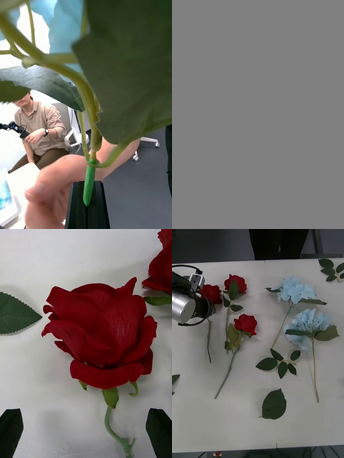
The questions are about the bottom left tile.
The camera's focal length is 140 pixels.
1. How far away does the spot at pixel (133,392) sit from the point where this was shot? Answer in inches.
Roughly 5.5 in.
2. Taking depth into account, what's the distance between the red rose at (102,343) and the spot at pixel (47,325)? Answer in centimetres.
About 3.8 cm apart.
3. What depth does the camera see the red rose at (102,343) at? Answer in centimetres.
That's 8.7 cm.
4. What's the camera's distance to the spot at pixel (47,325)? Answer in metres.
About 0.093 m from the camera.
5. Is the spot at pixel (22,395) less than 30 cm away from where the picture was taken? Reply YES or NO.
YES
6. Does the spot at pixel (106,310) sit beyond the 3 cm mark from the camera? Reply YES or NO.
YES
